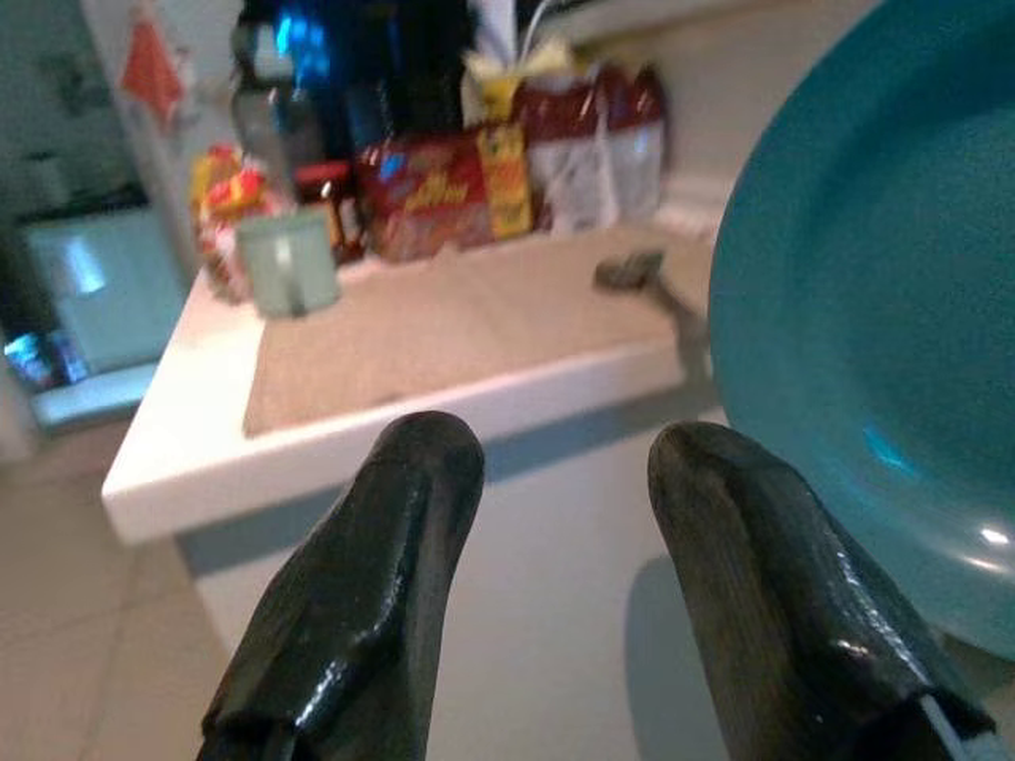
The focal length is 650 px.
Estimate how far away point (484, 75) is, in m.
0.771
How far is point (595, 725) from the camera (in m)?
0.521
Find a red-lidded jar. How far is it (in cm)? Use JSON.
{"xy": [322, 183], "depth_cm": 67.1}
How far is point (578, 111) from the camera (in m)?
0.669
